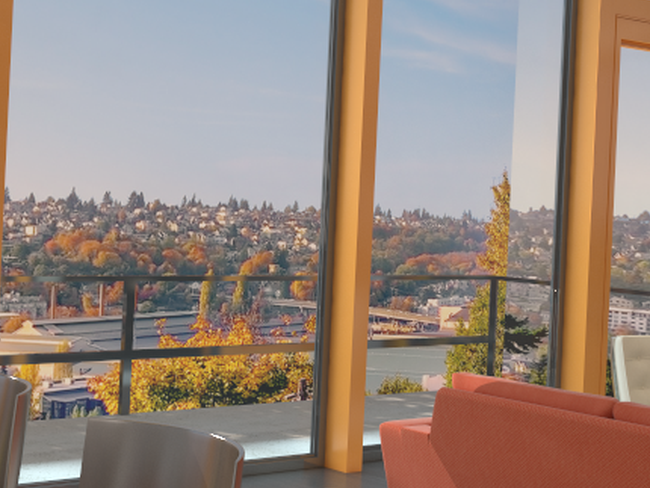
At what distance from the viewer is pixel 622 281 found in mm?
8818

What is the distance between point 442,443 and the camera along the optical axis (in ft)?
15.4

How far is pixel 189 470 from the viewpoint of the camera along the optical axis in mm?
2638

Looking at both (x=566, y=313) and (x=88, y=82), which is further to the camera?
(x=566, y=313)

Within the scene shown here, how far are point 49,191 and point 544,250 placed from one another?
3.55m

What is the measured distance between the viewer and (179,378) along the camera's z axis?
657 cm

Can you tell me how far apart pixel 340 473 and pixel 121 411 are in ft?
4.37

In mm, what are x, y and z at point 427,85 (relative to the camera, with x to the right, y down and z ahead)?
(568, -895, 7642)

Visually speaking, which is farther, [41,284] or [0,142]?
[41,284]

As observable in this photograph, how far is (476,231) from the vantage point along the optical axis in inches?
315

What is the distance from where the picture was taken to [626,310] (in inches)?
349

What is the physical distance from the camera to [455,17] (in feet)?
25.5

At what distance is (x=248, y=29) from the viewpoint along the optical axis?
265 inches

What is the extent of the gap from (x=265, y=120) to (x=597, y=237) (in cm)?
259

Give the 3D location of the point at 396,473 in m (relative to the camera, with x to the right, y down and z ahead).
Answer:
(0.25, 0.82, 4.91)

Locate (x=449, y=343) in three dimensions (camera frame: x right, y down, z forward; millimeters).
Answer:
(705, 569, 7889)

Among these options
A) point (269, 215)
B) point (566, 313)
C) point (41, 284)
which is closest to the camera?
point (41, 284)

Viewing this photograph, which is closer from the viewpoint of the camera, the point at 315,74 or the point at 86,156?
the point at 86,156

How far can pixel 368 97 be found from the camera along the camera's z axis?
7060mm

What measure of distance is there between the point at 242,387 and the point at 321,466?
0.70 m

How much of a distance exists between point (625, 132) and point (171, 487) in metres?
6.59

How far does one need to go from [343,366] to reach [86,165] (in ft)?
6.07

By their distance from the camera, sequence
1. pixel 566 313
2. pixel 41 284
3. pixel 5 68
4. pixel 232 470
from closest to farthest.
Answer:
1. pixel 232 470
2. pixel 5 68
3. pixel 41 284
4. pixel 566 313
